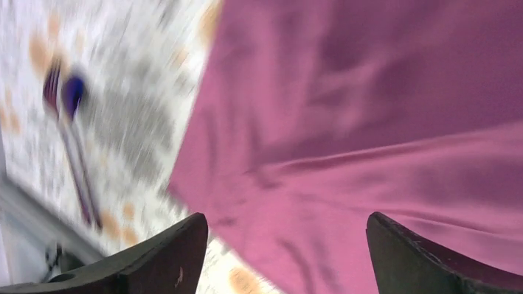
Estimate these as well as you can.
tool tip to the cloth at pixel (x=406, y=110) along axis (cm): 7.9
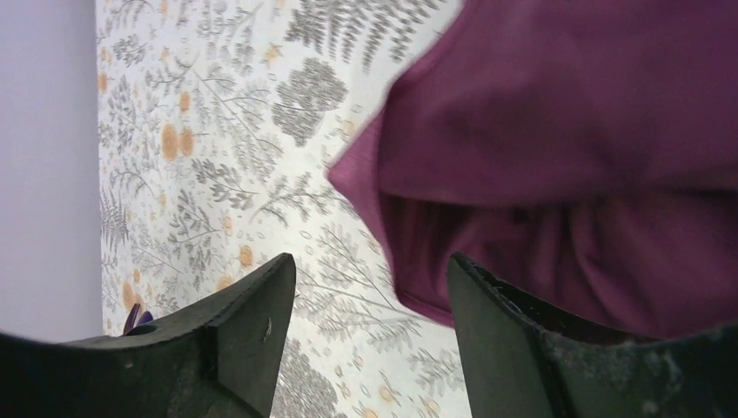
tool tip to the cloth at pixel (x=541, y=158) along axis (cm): 1.5
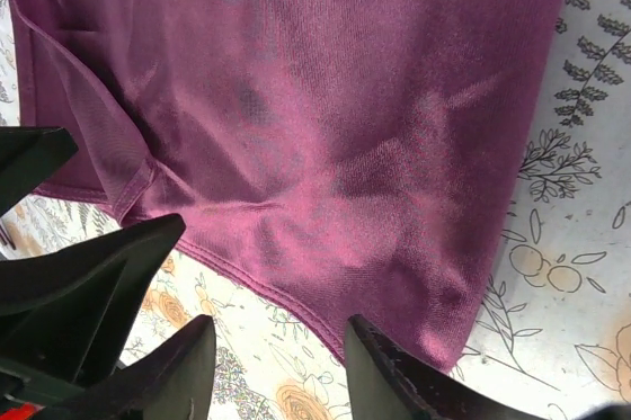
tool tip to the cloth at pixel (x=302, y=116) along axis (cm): 5.7
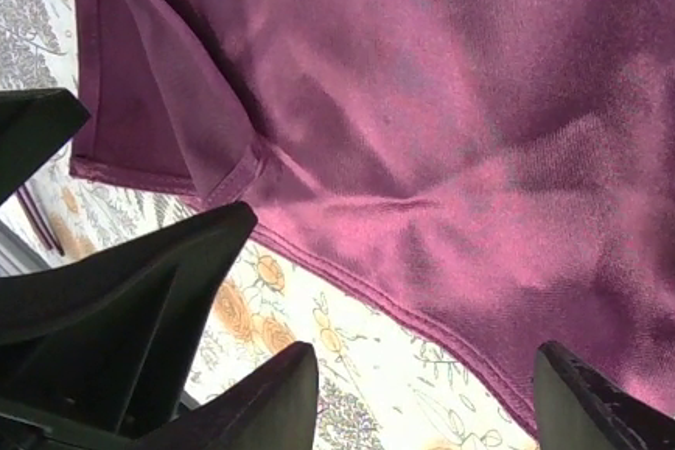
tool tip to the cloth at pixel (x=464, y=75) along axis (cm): 5.8
